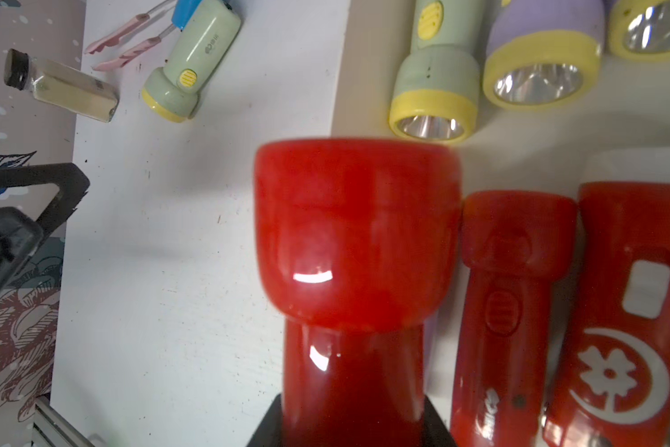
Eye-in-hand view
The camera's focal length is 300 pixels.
The approach depth from the fingertips to the pale green flashlight located at <172, 87> is about 26.5 cm.
Getting the TCP in line with the red flashlight located at <669, 205> takes 10.5 cm to the right and 5.2 cm up.
Along the gripper's pointing direction, the red flashlight located at <669, 205> lies ahead of the fingertips by 3.3 cm.
With the gripper as reference, the pale green flashlight located at <172, 87> sits to the left.
Going by the hand-eye camera, the hand must shift toward the pale green flashlight located at <172, 87> up.
